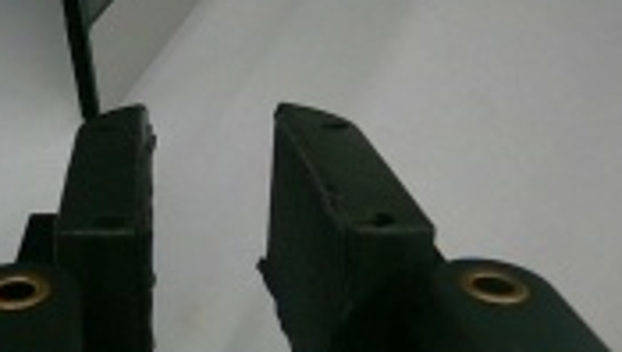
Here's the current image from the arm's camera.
what is distance of pixel (x=342, y=190) to the camera
(Unit: millimetres) Leave out the unit. 88
what is distance of pixel (x=417, y=261) to the camera
(Unit: millimetres) Leave out the unit. 83
what is distance of pixel (x=51, y=90) to the camera
(Unit: millimetres) Leave out the unit. 167
what is distance of pixel (x=44, y=321) to the camera
(Unit: millimetres) Leave out the unit. 67
what is distance of pixel (x=463, y=200) to the camera
(Unit: millimetres) Leave out the unit. 184
